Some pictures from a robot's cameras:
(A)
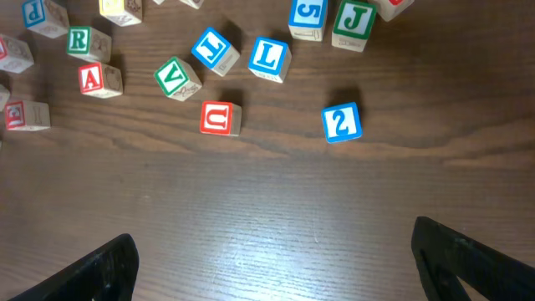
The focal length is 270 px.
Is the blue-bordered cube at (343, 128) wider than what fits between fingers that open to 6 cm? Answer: No.
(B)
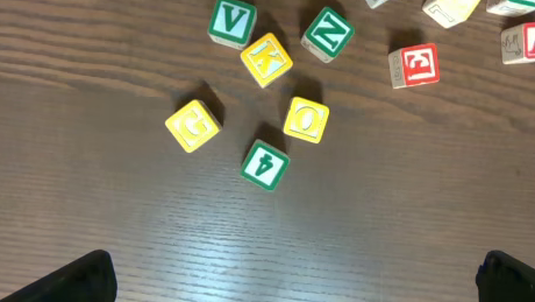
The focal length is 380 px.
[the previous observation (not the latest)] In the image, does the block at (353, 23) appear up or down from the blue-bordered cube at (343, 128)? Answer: Up.
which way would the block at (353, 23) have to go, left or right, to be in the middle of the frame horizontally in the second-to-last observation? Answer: Left.
